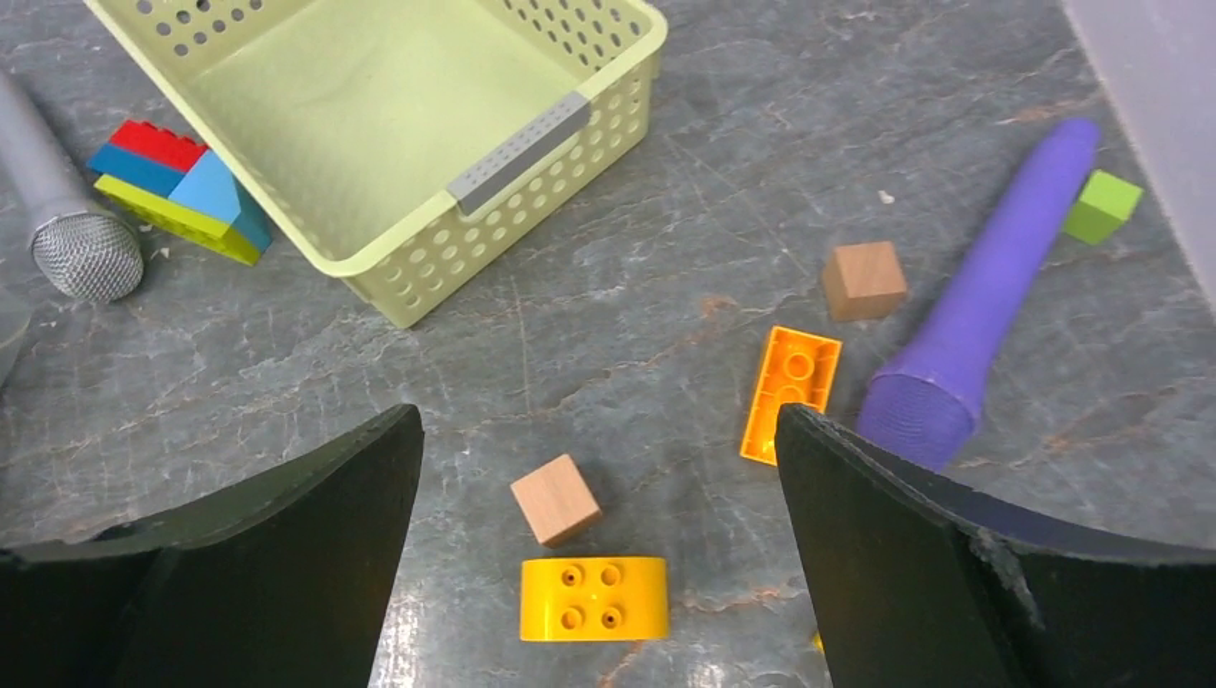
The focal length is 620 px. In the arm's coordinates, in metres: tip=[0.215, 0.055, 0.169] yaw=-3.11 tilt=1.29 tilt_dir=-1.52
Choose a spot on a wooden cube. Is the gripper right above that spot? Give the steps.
Wooden cube: pixel (555, 499)
Going straight down, the gripper lands at: (625, 514)
Offset right in the image: about -0.030 m
Offset up in the image: about 0.002 m
Image right, in the arm's axes = (cos(yaw), sin(yaw)) = (cos(-3.11), sin(-3.11)) = (-1.000, -0.032)
Image up, in the arm's axes = (-sin(yaw), cos(yaw)) = (0.032, -1.000)
Move = offset right * image right + offset up * image up = -0.030 * (-1.000, -0.032) + 0.002 * (0.032, -1.000) = (0.030, -0.001) m
Target = tip + move = (0.215, 0.055) + (0.030, -0.001) = (0.245, 0.054) m
Distance to move = sqrt(0.030^2 + (-0.001)^2) = 0.030 m
Lined up (within 0.02 m)? 0.030 >= 0.02, so no
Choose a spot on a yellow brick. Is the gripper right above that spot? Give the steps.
Yellow brick: pixel (594, 598)
Going straight down, the gripper lands at: (625, 514)
Offset right in the image: about -0.011 m
Offset up in the image: about -0.039 m
Image right, in the arm's axes = (cos(yaw), sin(yaw)) = (cos(-3.11), sin(-3.11)) = (-1.000, -0.032)
Image up, in the arm's axes = (-sin(yaw), cos(yaw)) = (0.032, -1.000)
Move = offset right * image right + offset up * image up = -0.011 * (-1.000, -0.032) + (-0.039) * (0.032, -1.000) = (0.010, 0.039) m
Target = tip + move = (0.215, 0.055) + (0.010, 0.039) = (0.225, 0.094) m
Distance to move = sqrt(0.010^2 + 0.039^2) = 0.040 m
Lined up (within 0.02 m)? 0.040 >= 0.02, so no
